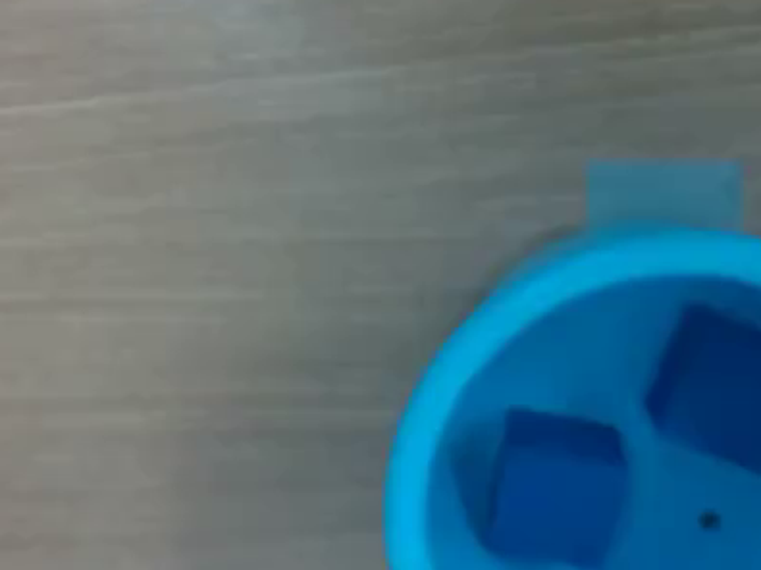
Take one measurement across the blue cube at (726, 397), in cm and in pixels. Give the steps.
Physical span ≈ 2.8 cm
Opposite edges: (703, 449), (758, 328)
Apparent span = √((758 − 703)² + (449 − 328)²) = 133 px
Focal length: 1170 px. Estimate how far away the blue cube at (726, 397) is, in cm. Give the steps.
Depth = focal length × physical span ÷ apparent span = 1170 × 2.8 ÷ 133 = 24.6 cm
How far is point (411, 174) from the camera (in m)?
0.26
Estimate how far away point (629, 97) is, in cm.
25.4
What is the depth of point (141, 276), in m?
0.27
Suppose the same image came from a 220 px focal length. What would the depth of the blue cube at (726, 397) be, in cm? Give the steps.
Depth = focal length × physical span ÷ apparent span = 220 × 2.8 ÷ 133 = 4.6 cm
